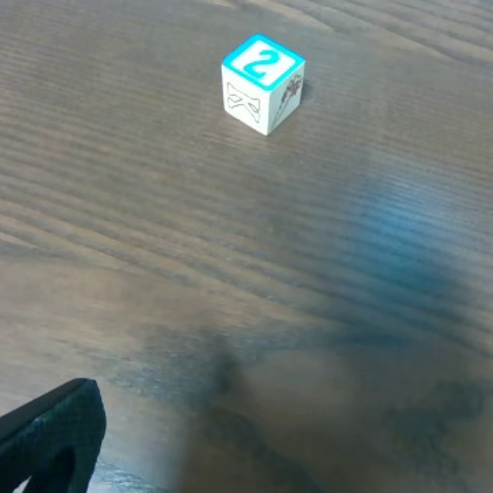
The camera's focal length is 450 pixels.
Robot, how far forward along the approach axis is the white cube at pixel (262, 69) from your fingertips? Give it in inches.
Approx. 5.9 in.
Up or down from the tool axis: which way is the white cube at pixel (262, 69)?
Shift up.
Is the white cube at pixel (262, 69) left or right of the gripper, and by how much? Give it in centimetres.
It comes to 1.9 cm left.
